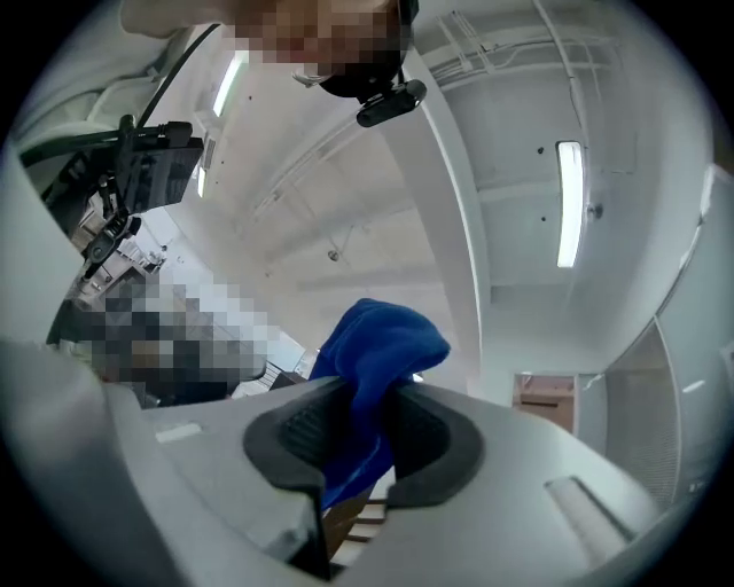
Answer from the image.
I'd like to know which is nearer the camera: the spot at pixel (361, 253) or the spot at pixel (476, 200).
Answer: spot at pixel (476, 200)
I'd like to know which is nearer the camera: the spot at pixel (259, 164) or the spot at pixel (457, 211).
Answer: spot at pixel (457, 211)
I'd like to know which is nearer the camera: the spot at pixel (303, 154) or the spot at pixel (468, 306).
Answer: spot at pixel (468, 306)
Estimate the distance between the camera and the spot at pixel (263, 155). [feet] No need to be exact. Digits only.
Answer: 7
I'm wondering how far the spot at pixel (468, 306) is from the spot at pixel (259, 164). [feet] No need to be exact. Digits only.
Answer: 13
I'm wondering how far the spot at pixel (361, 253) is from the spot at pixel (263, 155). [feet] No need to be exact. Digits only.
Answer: 8
